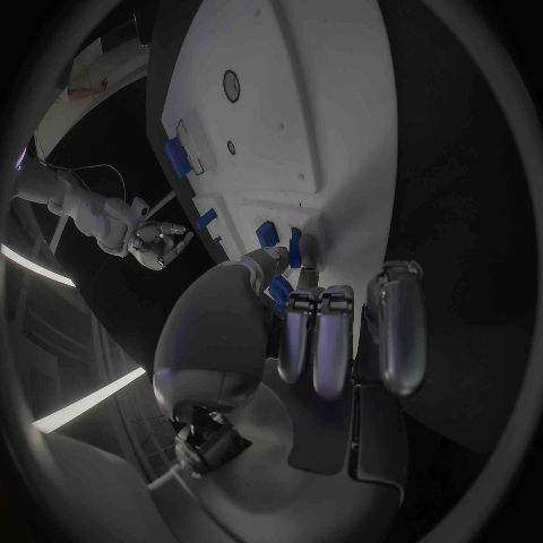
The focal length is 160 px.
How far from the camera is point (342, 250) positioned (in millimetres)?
127

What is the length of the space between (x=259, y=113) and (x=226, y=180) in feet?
0.39

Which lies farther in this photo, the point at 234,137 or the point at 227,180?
the point at 227,180

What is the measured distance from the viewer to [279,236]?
16.7 cm

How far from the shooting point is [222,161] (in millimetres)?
174

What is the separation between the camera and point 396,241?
0.09 metres

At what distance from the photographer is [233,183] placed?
0.19 meters

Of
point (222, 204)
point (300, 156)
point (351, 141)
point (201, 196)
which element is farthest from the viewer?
point (201, 196)

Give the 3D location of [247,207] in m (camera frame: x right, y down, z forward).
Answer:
(-0.033, -0.063, 0.181)

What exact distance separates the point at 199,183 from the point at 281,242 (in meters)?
0.23

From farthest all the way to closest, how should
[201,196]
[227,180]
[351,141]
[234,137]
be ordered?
[201,196] > [227,180] > [234,137] > [351,141]

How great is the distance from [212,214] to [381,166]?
26.1 centimetres

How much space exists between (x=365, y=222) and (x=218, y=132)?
6.20 inches

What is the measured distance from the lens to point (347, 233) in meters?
0.11

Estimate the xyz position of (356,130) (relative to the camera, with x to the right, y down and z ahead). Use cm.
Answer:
(4.6, -6.3, 6.5)

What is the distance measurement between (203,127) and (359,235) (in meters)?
0.21

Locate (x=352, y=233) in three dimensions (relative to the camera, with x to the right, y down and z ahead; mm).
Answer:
(61, -24, 109)

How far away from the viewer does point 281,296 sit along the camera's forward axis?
248mm

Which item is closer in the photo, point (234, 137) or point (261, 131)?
point (261, 131)

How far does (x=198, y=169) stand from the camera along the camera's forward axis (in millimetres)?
191

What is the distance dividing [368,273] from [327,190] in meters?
0.07

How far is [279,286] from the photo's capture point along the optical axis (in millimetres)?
245
